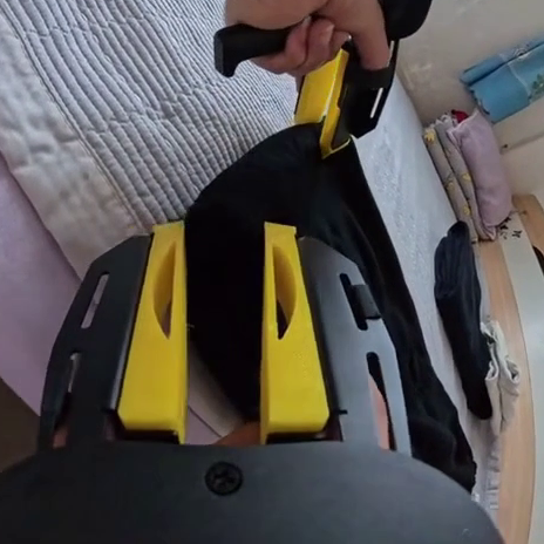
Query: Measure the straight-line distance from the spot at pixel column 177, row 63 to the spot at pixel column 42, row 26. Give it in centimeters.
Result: roughly 15.1 cm
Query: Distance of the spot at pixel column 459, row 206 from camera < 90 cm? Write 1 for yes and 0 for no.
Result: 0
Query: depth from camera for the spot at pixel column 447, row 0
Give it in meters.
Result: roughly 1.698 m
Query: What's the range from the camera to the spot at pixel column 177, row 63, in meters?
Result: roughly 0.299 m
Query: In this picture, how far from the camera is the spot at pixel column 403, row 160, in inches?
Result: roughly 44.4 in
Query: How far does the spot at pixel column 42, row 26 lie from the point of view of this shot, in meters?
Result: roughly 0.179 m
